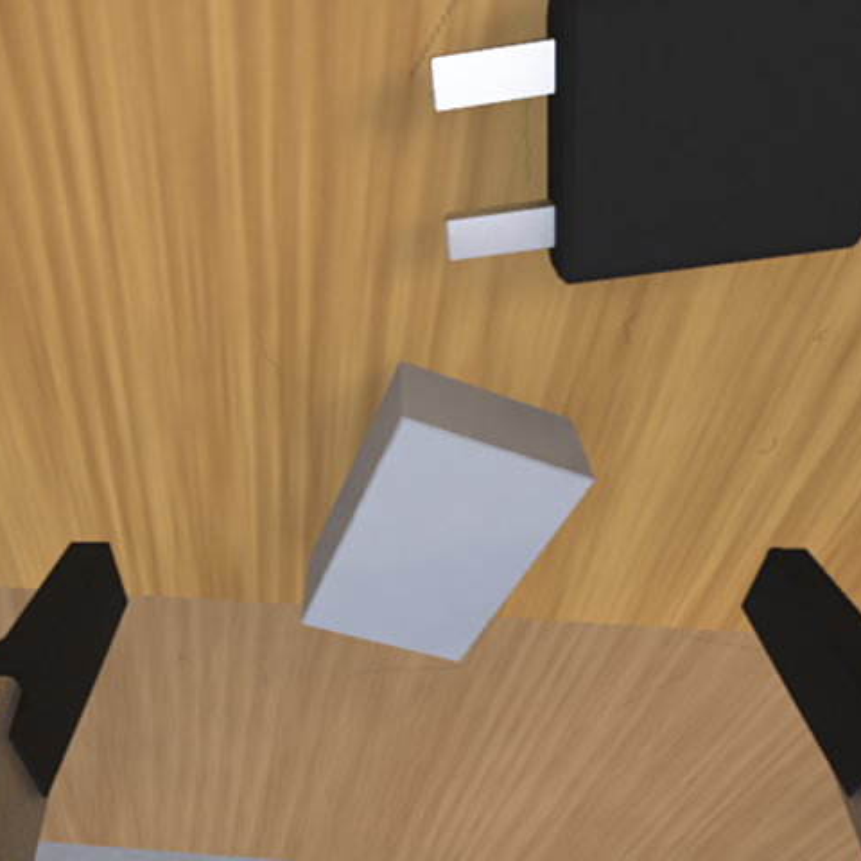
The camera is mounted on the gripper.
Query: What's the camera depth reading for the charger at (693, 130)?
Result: about 8.9 cm
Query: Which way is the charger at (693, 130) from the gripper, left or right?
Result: right
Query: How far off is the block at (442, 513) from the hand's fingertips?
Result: about 1.7 cm
